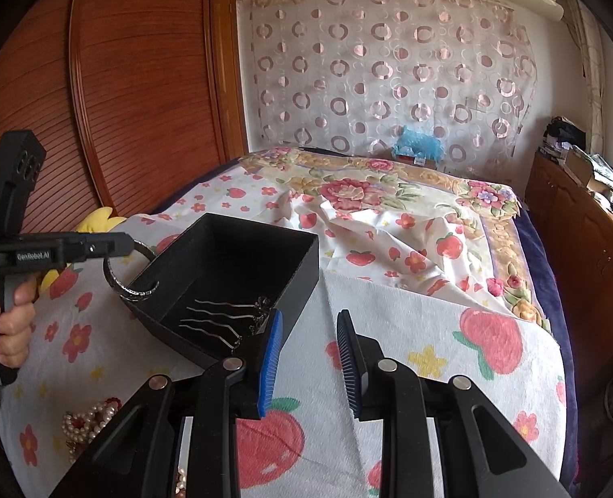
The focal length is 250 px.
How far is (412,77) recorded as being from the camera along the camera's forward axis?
1.345 meters

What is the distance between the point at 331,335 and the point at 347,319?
93 millimetres

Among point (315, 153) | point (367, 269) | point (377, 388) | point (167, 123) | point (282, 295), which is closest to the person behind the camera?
point (377, 388)

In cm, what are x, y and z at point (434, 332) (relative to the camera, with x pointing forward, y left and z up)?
(18.5, -11.1, -7.1)

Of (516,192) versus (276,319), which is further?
(516,192)

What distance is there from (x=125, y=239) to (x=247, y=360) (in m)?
0.158

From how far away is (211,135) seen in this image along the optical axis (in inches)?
44.03

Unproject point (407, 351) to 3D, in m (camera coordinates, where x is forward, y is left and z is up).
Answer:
(0.175, -0.081, -0.082)

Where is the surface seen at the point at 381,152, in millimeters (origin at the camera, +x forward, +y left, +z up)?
(1809, -594, 773)

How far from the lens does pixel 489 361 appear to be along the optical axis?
0.153 meters

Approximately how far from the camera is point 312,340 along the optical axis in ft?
0.628

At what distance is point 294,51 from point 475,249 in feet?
6.191

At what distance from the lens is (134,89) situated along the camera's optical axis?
62.9cm

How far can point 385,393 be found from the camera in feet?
0.220

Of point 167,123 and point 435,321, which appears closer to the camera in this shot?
point 435,321

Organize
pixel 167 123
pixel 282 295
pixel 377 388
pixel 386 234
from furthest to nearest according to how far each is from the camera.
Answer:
1. pixel 167 123
2. pixel 386 234
3. pixel 282 295
4. pixel 377 388

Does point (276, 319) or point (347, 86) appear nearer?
point (276, 319)

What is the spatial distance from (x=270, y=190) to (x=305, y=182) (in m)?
0.180

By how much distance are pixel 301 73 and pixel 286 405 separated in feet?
6.910

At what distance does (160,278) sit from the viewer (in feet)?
0.652

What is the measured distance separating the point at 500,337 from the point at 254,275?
0.251 m

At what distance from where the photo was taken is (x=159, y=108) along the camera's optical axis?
2.546ft

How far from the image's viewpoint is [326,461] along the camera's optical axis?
0.115m
